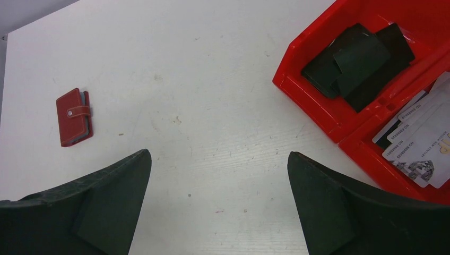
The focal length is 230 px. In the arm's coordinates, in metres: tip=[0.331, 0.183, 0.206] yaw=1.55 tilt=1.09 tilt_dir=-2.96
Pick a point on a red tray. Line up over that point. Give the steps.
Red tray: at (310, 103)
Spot straight below the gripper: (270, 163)
Gap right in the picture: about 0.060 m
Gap up in the picture: about 0.073 m
Picture right, in the arm's axes = (cos(yaw), sin(yaw)) = (cos(1.55), sin(1.55)) = (0.021, 1.000)
Picture up, in the arm's axes = (-sin(yaw), cos(yaw)) = (-1.000, 0.021)
Move = gap right * picture right + gap up * picture up = 0.060 * (0.021, 1.000) + 0.073 * (-1.000, 0.021) = (-0.072, 0.062) m
New position = tip + move = (0.331, 0.183) + (-0.072, 0.062) = (0.259, 0.245) m
Distance to move = sqrt((-0.072)^2 + 0.062^2) = 0.095 m
Already lined up (within 0.02 m)? 0.095 >= 0.02, so no
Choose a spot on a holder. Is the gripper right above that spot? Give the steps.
Holder: at (74, 117)
Spot straight below the gripper: (270, 163)
Gap right in the picture: about -0.389 m
Gap up in the picture: about 0.095 m
Picture right, in the arm's axes = (cos(yaw), sin(yaw)) = (cos(1.55), sin(1.55)) = (0.021, 1.000)
Picture up, in the arm's axes = (-sin(yaw), cos(yaw)) = (-1.000, 0.021)
Move = gap right * picture right + gap up * picture up = -0.389 * (0.021, 1.000) + 0.095 * (-1.000, 0.021) = (-0.103, -0.387) m
New position = tip + move = (0.331, 0.183) + (-0.103, -0.387) = (0.228, -0.204) m
Distance to move = sqrt((-0.103)^2 + (-0.387)^2) = 0.400 m
Lined up (within 0.02 m)? 0.400 >= 0.02, so no
